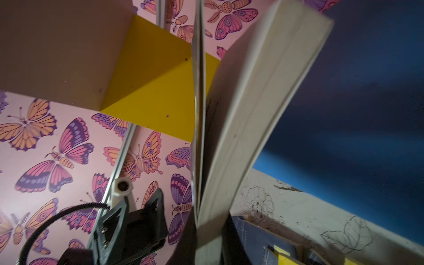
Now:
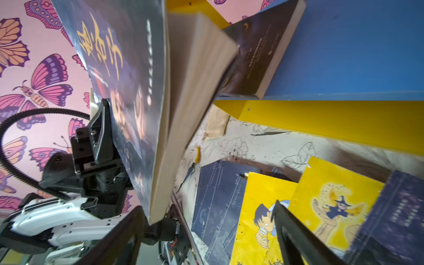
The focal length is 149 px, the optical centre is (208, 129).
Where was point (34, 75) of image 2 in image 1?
[61, 140]
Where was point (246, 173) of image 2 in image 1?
[275, 247]
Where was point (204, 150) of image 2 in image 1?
hidden
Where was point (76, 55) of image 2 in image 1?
[95, 115]
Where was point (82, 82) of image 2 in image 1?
[101, 137]
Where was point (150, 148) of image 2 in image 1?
moved
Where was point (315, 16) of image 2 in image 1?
[337, 77]
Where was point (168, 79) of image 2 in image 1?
moved
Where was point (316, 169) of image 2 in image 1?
out of view
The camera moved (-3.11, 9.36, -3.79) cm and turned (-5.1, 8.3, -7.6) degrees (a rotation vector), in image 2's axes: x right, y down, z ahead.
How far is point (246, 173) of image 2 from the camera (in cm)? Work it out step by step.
Match in image 1: (275, 247)
Lens distortion: small, but non-square pixels can throw off triangulation
Depth by eye ≈ 34.5 cm
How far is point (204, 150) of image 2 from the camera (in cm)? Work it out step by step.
Match in image 1: hidden, so can't triangulate
Depth by eye ≈ 58.1 cm
